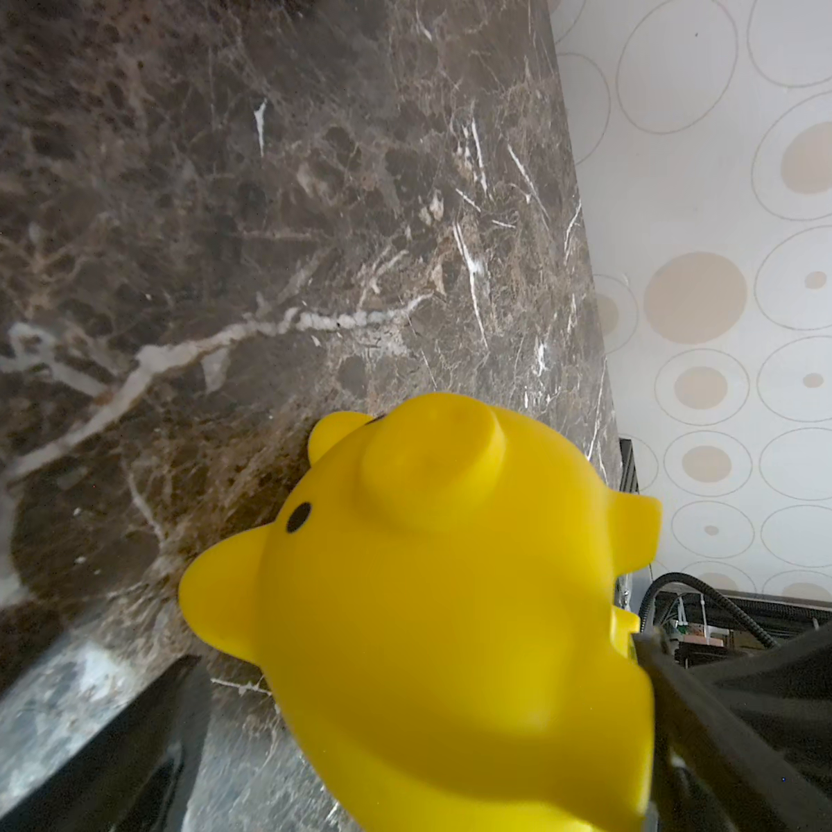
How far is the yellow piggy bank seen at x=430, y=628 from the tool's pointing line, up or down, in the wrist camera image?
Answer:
Up by 1.8 cm.
